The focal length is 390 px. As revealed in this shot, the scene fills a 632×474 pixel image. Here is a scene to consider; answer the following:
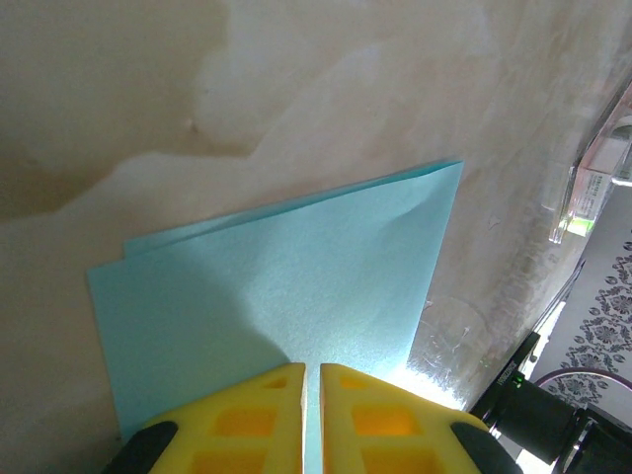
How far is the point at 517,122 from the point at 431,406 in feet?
0.367

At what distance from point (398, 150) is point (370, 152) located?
11 mm

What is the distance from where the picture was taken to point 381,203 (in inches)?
3.55

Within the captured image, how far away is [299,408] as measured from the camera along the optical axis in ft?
0.229

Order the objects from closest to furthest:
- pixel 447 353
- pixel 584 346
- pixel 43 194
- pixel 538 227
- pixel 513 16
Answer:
pixel 43 194 < pixel 513 16 < pixel 447 353 < pixel 538 227 < pixel 584 346

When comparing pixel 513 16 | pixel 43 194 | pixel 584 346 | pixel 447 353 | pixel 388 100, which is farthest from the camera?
pixel 584 346

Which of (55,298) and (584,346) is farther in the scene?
(584,346)

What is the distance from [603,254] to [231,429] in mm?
675

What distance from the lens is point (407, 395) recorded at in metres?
0.074

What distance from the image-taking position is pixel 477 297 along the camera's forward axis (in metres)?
0.196

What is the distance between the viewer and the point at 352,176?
0.260 feet

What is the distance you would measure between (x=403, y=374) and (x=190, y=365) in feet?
0.367

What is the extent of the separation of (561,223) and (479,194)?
0.676 ft

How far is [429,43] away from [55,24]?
0.225 feet

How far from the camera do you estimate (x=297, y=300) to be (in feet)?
0.270

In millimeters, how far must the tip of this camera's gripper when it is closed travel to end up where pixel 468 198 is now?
82

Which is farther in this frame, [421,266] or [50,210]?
[421,266]

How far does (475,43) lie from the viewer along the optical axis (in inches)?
3.70

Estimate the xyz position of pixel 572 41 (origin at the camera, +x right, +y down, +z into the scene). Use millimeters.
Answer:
(100, -75, 146)

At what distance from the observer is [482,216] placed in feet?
0.495

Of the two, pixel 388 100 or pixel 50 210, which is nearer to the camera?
pixel 50 210

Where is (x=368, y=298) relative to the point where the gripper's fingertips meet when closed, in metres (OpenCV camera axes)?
(0.015, -0.018, 0.012)

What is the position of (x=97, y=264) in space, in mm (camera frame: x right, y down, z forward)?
(-27, 3, 48)

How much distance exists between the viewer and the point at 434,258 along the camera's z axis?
0.423ft

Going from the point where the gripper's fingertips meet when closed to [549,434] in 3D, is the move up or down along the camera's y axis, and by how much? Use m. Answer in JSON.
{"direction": "down", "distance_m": 0.149}

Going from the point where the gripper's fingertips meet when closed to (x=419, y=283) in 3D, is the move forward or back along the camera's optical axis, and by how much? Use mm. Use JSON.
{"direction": "forward", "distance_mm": 35}

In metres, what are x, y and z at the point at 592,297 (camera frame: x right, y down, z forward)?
(0.442, 0.090, 0.601)
